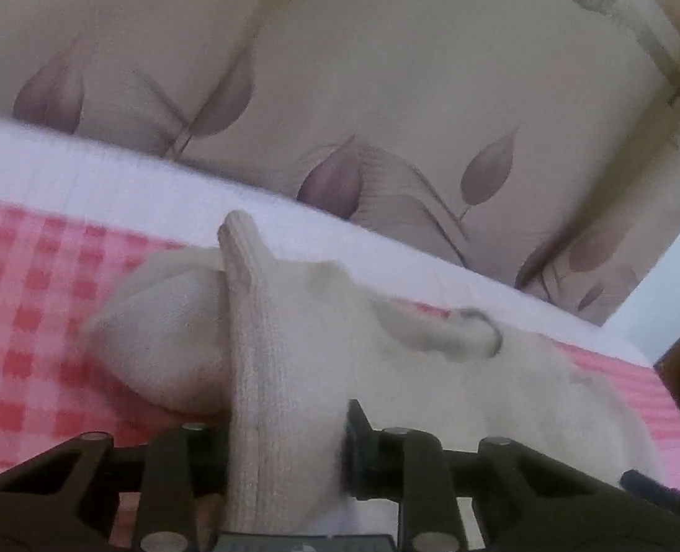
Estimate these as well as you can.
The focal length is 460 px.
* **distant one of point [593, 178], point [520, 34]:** point [593, 178]
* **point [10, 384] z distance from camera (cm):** 14.9
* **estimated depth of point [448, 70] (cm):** 35.0
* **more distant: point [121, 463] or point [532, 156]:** point [532, 156]
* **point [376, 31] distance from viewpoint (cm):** 30.7
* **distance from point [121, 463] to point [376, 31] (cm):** 31.7
